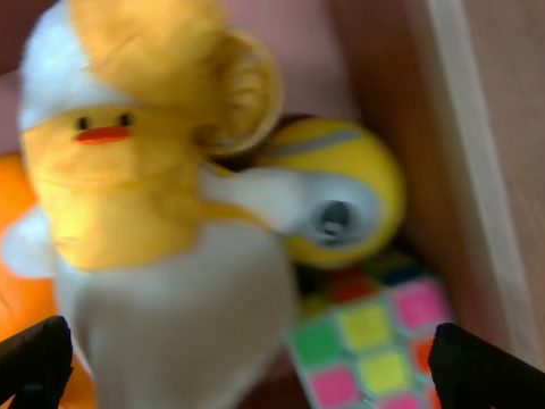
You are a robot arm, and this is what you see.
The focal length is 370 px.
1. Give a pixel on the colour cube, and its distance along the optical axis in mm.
(377, 340), 130 mm
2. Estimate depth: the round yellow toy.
From where the picture was taken, the round yellow toy is about 126 mm away.
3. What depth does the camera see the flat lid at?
I don't see a flat lid.
